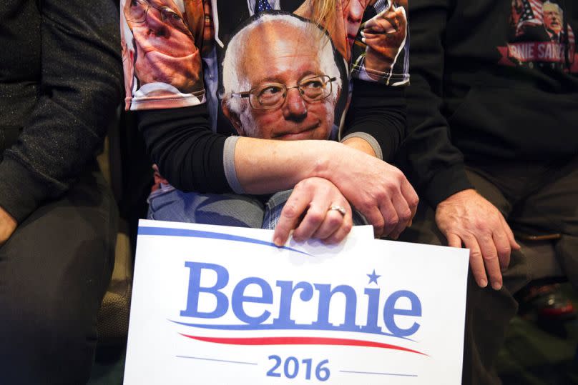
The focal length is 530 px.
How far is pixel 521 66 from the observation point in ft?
4.26

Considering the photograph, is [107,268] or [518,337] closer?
[107,268]

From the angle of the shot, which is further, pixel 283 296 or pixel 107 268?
pixel 107 268

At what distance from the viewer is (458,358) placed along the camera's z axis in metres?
0.80

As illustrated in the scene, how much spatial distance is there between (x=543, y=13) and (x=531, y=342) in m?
0.92

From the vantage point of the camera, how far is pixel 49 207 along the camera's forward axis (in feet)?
3.22

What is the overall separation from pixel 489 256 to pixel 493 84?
53cm

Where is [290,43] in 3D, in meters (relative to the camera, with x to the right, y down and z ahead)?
(0.00, -0.26, 0.94)

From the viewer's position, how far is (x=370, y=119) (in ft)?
3.43

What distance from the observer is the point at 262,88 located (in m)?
0.94

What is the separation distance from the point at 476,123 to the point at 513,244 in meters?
0.37

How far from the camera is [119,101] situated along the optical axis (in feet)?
3.51

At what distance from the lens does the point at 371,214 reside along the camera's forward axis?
0.87 metres

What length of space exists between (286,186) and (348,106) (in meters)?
0.26

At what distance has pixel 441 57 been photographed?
1.27 metres

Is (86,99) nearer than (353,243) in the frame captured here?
No

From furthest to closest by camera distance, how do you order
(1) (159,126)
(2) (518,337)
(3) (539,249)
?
(2) (518,337) > (3) (539,249) > (1) (159,126)

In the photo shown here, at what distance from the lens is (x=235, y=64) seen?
0.94 m

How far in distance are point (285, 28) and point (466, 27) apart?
566mm

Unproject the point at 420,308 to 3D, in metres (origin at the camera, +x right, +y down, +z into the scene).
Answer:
(0.20, 0.17, 0.79)

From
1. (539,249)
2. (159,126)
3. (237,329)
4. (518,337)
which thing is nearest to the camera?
(237,329)

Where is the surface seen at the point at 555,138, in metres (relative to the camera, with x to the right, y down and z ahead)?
(0.65, -0.13, 1.29)

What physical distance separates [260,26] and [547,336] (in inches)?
50.4
